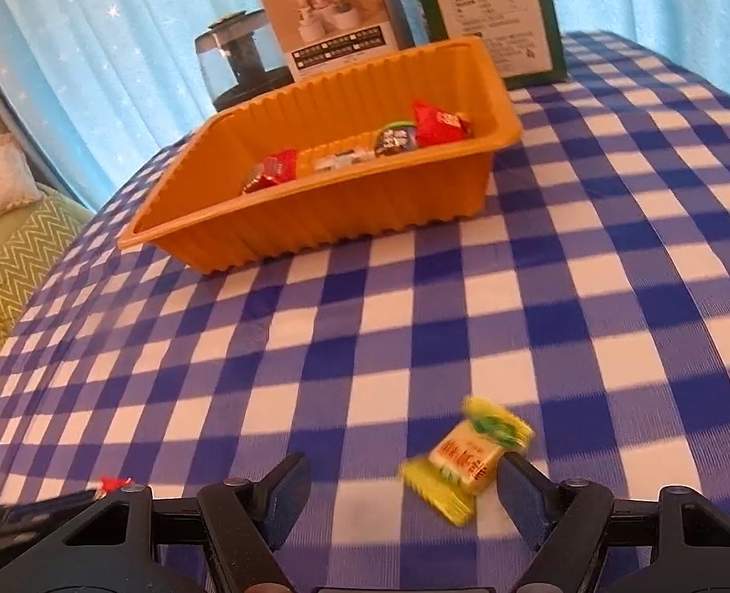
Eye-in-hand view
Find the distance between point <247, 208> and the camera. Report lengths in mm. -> Approx. 277mm
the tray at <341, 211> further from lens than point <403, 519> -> Yes
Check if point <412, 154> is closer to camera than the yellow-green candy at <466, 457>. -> No
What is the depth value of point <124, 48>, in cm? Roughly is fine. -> Approx. 87cm
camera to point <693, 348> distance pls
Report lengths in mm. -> Approx. 163mm
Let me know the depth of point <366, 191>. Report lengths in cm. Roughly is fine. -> Approx. 27cm
